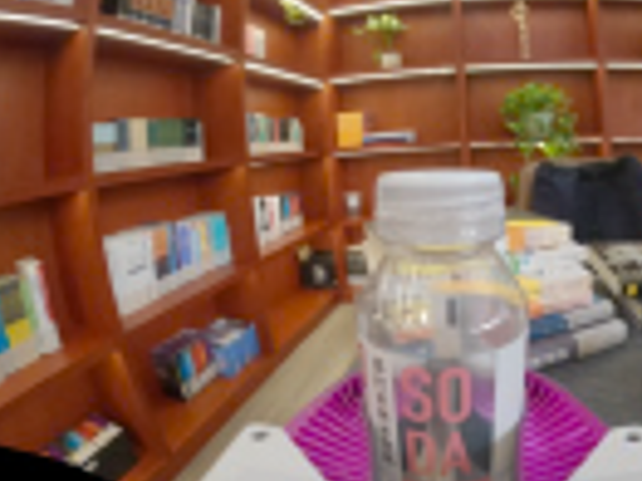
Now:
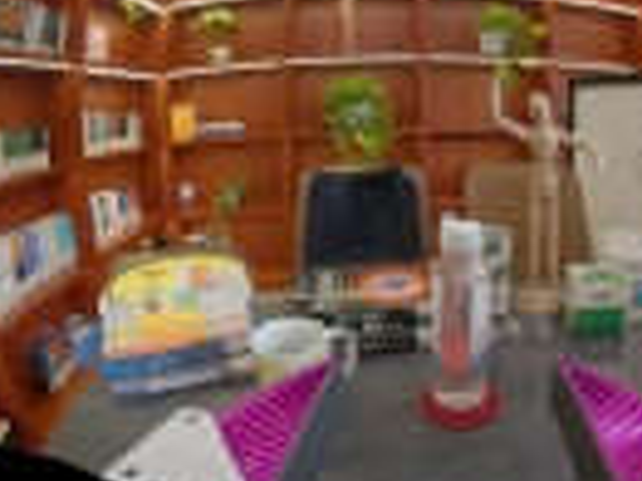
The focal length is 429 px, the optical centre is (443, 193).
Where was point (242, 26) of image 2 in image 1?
[410, 33]
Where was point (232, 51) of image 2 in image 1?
[402, 57]
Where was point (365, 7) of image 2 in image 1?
[536, 13]
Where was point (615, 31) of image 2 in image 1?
out of view
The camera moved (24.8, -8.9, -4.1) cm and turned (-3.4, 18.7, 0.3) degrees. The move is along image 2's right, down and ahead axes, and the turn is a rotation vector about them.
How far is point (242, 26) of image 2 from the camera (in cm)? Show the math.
Match in image 1: (410, 33)
Lens distortion: too large to triangulate
Depth ≈ 225.9 cm
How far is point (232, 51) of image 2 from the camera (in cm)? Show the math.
Match in image 1: (402, 57)
Lens distortion: too large to triangulate
Depth ≈ 227.5 cm
